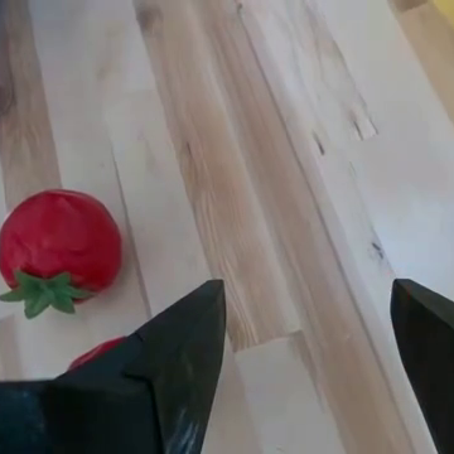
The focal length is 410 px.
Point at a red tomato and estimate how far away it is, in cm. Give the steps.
Pixel: (59, 245)
Endpoints: (59, 191), (59, 309)
Size in pixels = 309 − 191 = 118 px
True size ≈ 6.7 cm
Depth = focal length × true size / size in pixels = 410 × 6.7 / 118 = 23.3 cm
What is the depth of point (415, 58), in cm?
27.1
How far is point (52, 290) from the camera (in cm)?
22.1
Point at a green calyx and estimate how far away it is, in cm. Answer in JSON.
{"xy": [43, 294], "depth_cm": 22.2}
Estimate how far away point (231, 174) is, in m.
0.27
